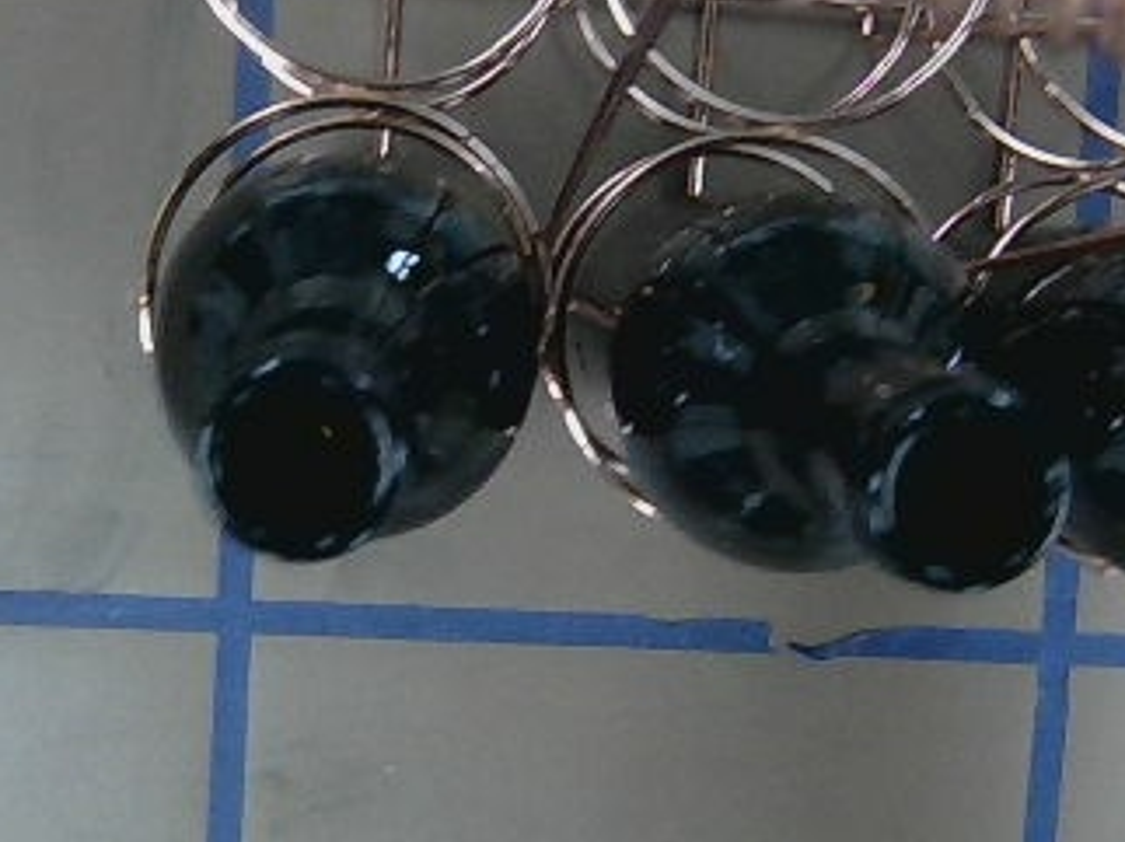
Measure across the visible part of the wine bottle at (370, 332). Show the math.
Physical span ≈ 7.0 cm
Edges: (170, 406), (538, 272)
Span in the image = √((538 − 170)² + (406 − 272)²) = 392 px
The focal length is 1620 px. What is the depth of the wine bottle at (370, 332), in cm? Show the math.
Distance = focal length × physical span ÷ span in the image = 1620 × 7.0 ÷ 392 = 28.9 cm
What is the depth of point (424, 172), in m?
0.298
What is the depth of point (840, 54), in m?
0.449
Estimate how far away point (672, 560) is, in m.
0.464
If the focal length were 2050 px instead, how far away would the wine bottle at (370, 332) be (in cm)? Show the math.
Distance = focal length × physical span ÷ span in the image = 2050 × 7.0 ÷ 392 = 36.6 cm
